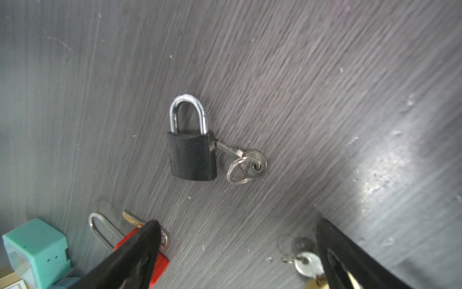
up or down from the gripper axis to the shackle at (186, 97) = up
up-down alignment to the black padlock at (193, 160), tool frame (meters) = up 0.032
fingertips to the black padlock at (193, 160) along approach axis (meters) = 0.022
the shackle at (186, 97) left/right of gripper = left
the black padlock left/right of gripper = left
